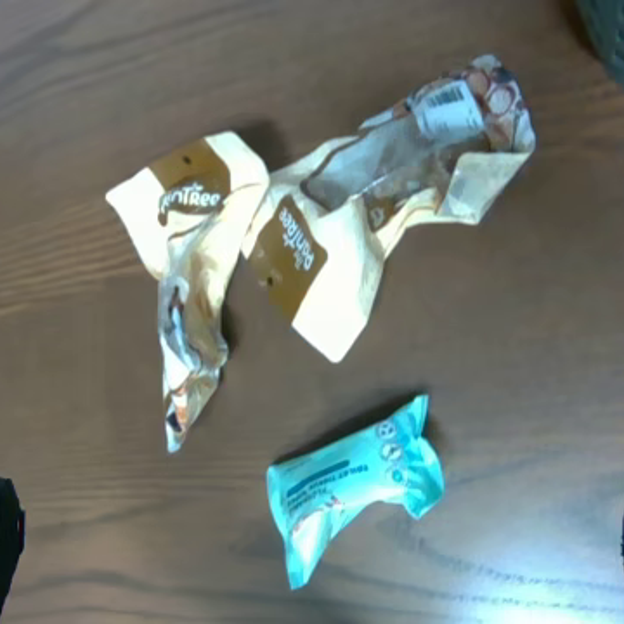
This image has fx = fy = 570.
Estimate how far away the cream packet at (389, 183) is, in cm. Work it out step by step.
Real span: about 21.7 cm
Edges: (272, 300), (503, 70)
Span in pixels = sqrt((503 - 272)^2 + (300 - 70)^2) = 326 px
Depth = focal length * real span / span in pixels = 570 * 21.7 / 326 = 37.9 cm
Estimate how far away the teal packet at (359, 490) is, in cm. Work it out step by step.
Real span: about 10.9 cm
Edges: (280, 529), (436, 454)
Span in pixels = sqrt((436 - 280)^2 + (529 - 454)^2) = 173 px
Depth = focal length * real span / span in pixels = 570 * 10.9 / 173 = 35.9 cm
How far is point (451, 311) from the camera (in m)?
0.38
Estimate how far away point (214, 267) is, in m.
0.42
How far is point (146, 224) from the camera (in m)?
0.45
